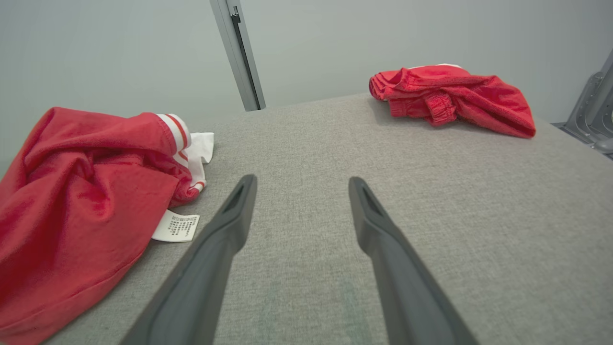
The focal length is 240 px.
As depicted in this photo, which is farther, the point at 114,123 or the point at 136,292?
the point at 114,123

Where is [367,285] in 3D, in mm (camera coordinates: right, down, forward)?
(38, 72, 143)

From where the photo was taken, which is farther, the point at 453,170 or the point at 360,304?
the point at 453,170

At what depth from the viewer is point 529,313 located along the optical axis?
12.0 cm

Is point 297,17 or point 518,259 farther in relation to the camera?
point 297,17

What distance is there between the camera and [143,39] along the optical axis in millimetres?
556

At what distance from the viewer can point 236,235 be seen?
81 millimetres

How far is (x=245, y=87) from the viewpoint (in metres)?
0.65

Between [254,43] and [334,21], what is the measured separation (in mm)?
200

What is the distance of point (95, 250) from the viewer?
0.15 meters

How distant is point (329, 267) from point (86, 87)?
0.83 metres

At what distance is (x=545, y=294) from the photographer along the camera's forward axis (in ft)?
0.41

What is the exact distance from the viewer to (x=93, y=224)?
0.14 meters

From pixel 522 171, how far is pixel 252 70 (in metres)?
0.59

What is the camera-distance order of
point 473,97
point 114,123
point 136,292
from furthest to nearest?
1. point 473,97
2. point 114,123
3. point 136,292

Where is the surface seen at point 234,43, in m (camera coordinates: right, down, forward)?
(-0.175, -0.314, 0.578)

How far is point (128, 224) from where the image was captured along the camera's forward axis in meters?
0.16

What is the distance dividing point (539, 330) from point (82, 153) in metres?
0.30

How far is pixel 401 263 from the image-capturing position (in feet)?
0.22

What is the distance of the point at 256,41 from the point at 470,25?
0.52 m

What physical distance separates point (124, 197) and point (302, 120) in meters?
0.22

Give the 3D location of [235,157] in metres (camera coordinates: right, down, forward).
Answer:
(-0.079, -0.014, 0.266)

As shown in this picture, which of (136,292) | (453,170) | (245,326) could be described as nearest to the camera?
(245,326)
